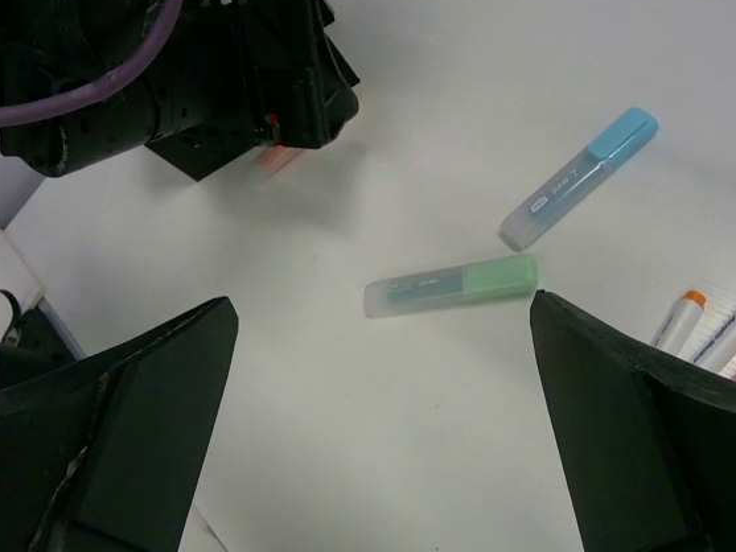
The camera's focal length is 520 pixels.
The blue marker at 628,135 is approximately 2.3 centimetres in width.
The breadth of the green marker at 510,275 is about 2.3 centimetres.
The true length of the blue marker at 628,135, not its pixel size, is 11.7 centimetres.
